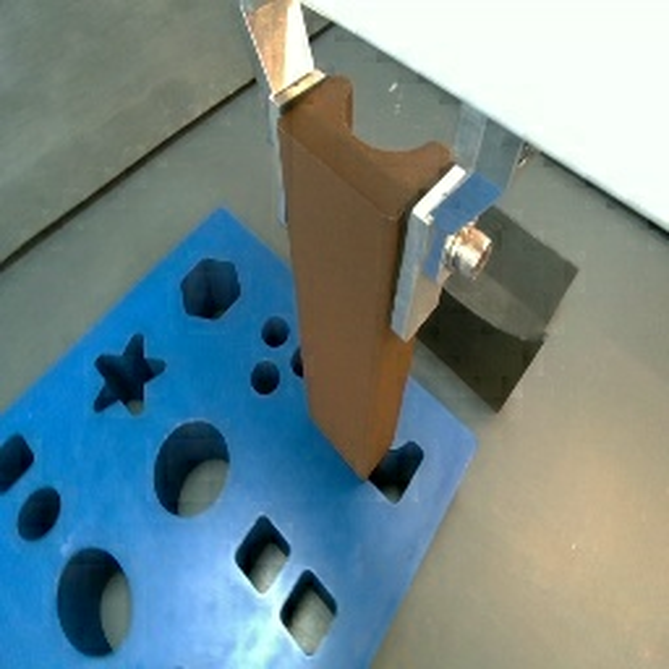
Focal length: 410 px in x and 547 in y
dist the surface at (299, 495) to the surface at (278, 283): 4 in.
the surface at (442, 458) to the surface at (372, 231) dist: 6 in.
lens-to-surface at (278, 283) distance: 11 in.
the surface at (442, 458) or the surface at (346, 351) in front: The surface at (346, 351).
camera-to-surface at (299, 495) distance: 9 in.
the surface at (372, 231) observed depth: 5 in.
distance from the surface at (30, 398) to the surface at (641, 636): 15 in.
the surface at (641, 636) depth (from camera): 10 in.
